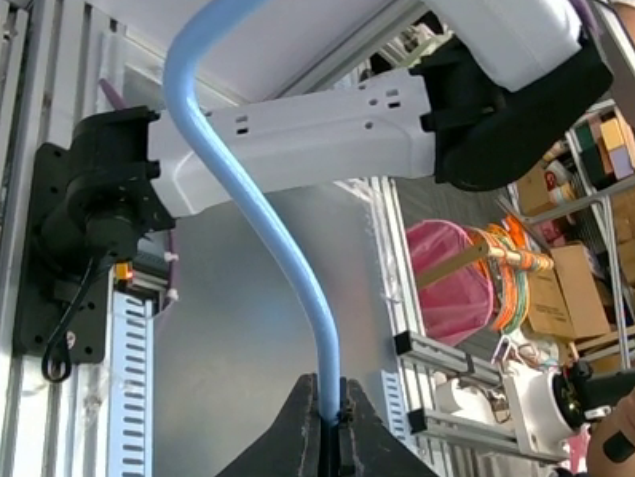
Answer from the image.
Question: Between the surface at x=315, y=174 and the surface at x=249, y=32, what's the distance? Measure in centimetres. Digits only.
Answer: 39.2

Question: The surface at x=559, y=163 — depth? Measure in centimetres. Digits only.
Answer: 397.7

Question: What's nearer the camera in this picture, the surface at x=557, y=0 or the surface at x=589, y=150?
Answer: surface at x=557, y=0

